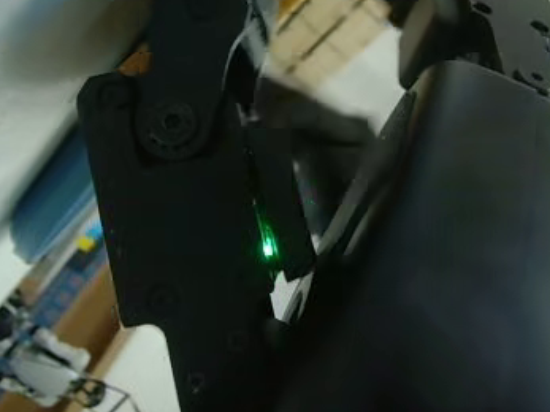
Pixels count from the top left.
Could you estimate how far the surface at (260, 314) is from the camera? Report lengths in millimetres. Around 76 mm
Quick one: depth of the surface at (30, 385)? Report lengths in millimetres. Around 1990 mm
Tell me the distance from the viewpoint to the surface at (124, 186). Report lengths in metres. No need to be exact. Around 0.08 m
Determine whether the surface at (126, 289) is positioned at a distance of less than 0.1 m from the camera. Yes
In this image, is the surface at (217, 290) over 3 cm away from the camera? Yes
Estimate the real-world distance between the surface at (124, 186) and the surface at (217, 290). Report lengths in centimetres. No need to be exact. Around 2 cm
